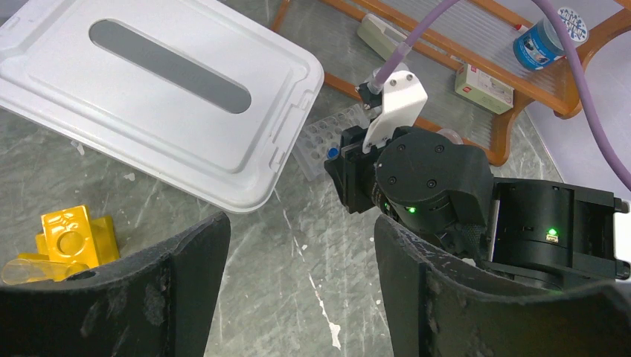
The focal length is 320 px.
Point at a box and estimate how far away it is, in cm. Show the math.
Location: (481, 88)
Edges: (456, 75), (513, 104)
Span in the image = √((513 − 456)² + (104 − 75)²) = 64 px
Physical span ≈ 12.3 cm
Depth = focal length × physical span / span in the image = 320 × 12.3 / 64 = 61.5 cm
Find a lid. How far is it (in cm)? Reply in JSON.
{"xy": [161, 79], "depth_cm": 32.0}
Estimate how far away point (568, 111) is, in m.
0.499
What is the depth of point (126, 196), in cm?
42.3
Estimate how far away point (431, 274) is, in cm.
8.0
